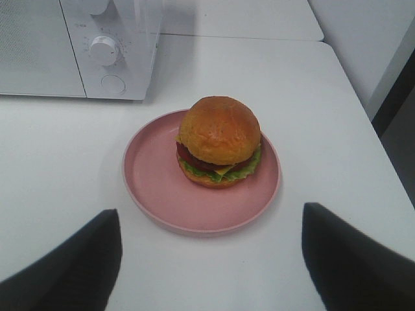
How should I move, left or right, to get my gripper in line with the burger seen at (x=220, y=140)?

right

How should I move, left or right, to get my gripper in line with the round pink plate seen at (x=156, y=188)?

left

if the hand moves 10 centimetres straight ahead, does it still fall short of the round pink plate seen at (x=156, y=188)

yes

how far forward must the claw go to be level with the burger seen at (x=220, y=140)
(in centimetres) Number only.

24.4

